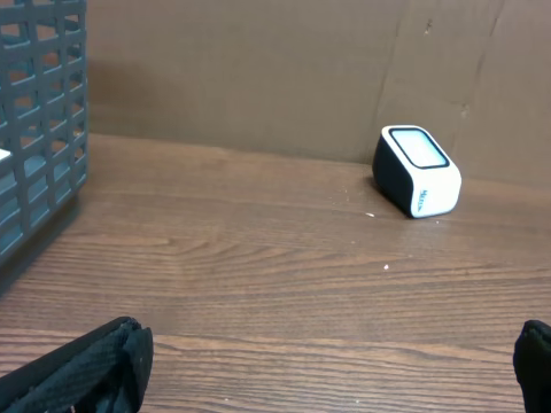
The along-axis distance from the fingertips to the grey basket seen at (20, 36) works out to 19.5 cm.
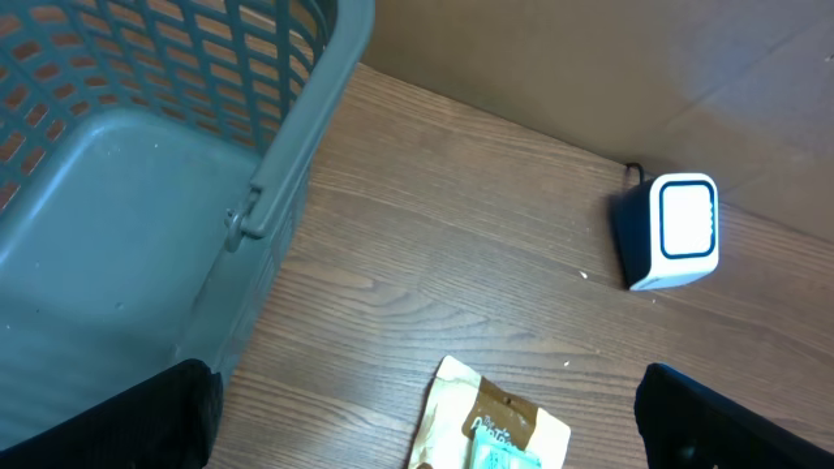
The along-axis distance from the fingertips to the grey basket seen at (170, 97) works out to 33.3 cm.
